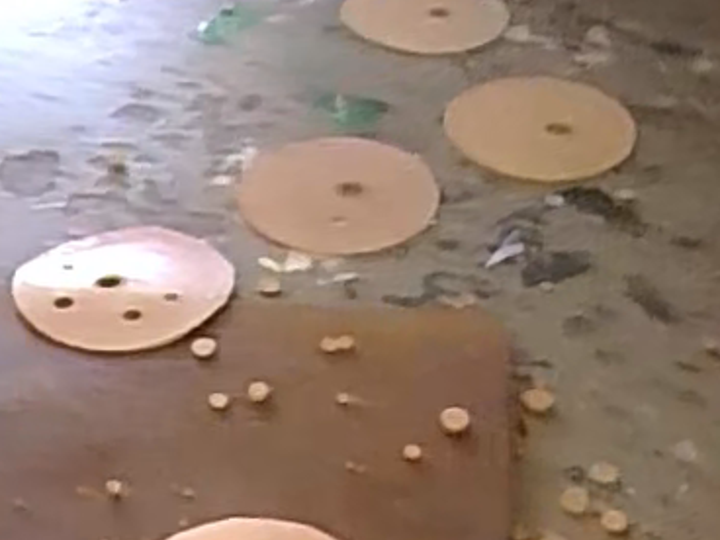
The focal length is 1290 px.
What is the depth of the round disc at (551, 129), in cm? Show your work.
Edge pixels: (443, 118), (636, 140)
True size ~ 11.4 cm
Size in pixels = sqrt((636 - 443)**2 + (140 - 118)**2) = 194 px
Distance = focal length * true size / size in pixels = 1290 * 11.4 / 194 = 75.8 cm
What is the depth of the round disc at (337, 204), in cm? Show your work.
Edge pixels: (235, 197), (440, 197)
True size ~ 11.2 cm
Size in pixels = 440 - 235 = 205 px
Distance = focal length * true size / size in pixels = 1290 * 11.2 / 205 = 70.5 cm
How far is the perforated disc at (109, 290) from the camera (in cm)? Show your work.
Edge pixels: (17, 313), (234, 269)
True size ~ 11.2 cm
Size in pixels = sqrt((234 - 17)**2 + (313 - 269)**2) = 221 px
Distance = focal length * true size / size in pixels = 1290 * 11.2 / 221 = 65.4 cm
